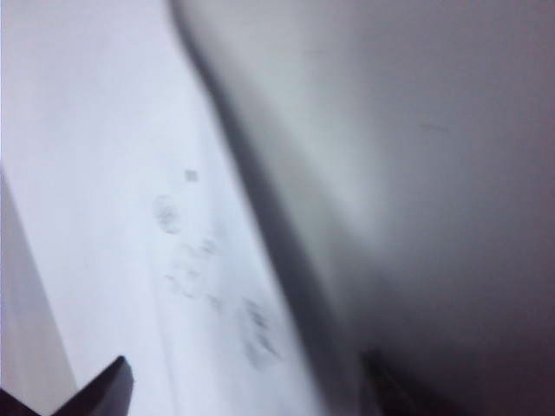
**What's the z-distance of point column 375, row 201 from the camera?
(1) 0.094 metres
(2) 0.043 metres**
(1) 0.094 metres

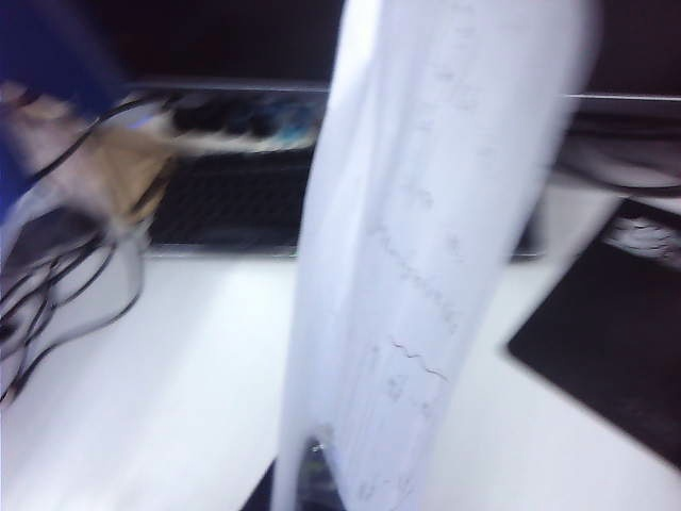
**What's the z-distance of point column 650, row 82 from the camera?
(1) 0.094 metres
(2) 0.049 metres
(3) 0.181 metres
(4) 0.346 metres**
(4) 0.346 metres

